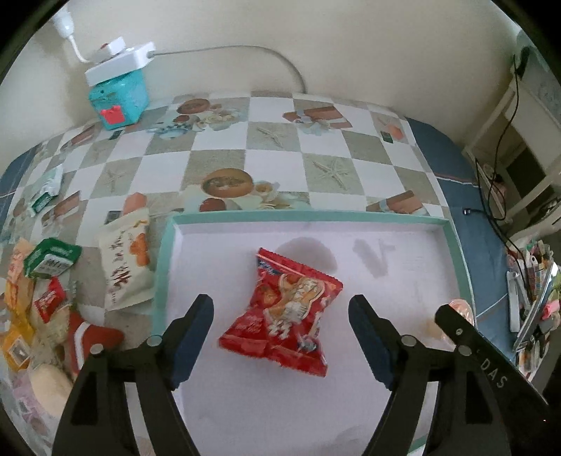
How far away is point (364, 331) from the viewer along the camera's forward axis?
0.086 m

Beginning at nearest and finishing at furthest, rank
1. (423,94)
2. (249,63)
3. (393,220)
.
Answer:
(393,220) → (249,63) → (423,94)

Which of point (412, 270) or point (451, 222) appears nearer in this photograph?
point (412, 270)

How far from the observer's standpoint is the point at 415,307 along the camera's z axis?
0.584 ft

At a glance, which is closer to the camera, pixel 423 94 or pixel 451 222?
pixel 451 222

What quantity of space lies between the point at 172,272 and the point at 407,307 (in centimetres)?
21.6

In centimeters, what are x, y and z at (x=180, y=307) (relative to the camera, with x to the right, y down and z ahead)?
(-8.0, 5.3, 15.4)

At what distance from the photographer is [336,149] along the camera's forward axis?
0.255 metres

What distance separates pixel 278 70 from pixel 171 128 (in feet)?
0.632

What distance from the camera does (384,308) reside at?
0.574ft

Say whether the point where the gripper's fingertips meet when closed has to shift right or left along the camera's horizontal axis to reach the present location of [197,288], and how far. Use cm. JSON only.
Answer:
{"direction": "left", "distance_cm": 6.7}

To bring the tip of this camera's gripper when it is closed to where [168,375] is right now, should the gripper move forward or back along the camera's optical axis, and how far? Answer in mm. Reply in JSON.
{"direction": "back", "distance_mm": 73}

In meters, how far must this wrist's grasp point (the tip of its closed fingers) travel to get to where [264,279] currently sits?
0.026

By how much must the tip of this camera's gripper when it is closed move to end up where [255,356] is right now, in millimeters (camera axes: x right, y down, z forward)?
(-15, 38, -10)

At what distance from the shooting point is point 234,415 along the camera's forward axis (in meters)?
0.125

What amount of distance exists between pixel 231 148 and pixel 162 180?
0.089 meters

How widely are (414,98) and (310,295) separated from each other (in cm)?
44.6

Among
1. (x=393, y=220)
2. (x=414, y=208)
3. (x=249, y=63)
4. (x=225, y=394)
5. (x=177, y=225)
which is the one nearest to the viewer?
(x=225, y=394)

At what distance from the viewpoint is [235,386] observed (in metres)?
0.136

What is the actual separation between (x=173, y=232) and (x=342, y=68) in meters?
0.359

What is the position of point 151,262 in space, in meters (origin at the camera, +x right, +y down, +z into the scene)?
(-0.108, 0.018, 0.159)

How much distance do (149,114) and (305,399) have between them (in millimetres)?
420

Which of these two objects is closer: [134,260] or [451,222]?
[134,260]

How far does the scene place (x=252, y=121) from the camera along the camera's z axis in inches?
10.24

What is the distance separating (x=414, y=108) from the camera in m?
0.325

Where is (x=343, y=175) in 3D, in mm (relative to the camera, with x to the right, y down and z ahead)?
(75, -76, 235)

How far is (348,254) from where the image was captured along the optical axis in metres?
0.193
